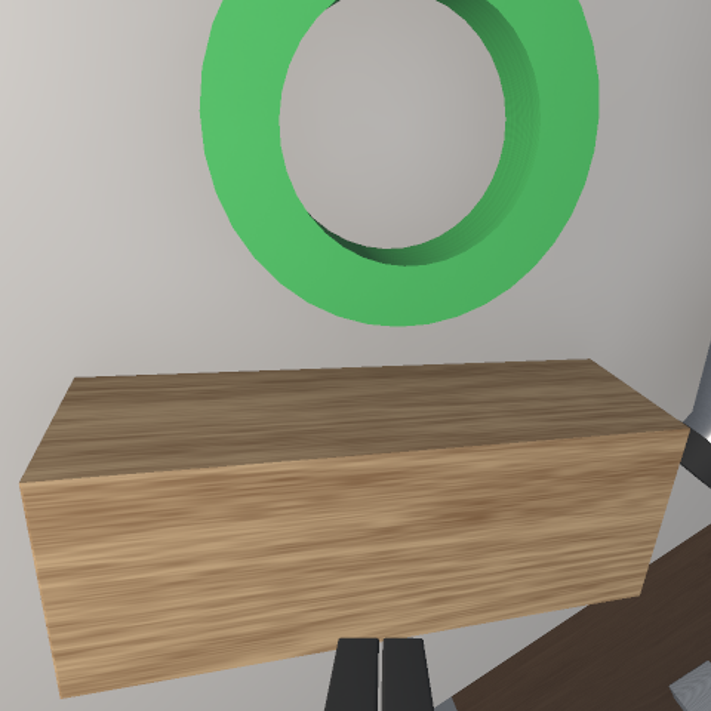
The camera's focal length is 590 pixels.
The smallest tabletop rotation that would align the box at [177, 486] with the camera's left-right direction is 3°.
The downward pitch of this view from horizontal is 64°.
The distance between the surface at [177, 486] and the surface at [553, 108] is 15 cm.
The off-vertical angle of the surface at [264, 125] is 90°.
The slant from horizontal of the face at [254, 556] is 0°.
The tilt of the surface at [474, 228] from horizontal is 90°.
